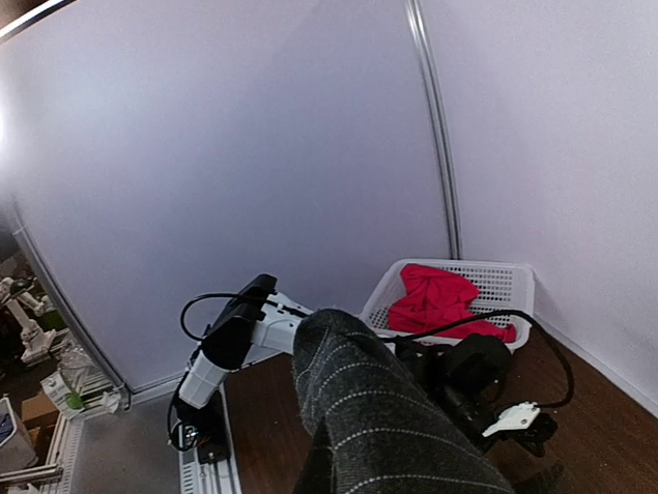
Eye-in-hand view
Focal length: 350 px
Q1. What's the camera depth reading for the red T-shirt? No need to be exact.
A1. around 81 centimeters

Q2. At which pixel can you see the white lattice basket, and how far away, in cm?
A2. (506, 271), 74 centimeters

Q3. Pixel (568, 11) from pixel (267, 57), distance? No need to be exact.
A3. around 57 centimeters

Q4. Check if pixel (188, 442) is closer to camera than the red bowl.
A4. There isn't a red bowl in this view.

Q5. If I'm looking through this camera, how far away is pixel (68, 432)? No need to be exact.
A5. around 71 centimeters

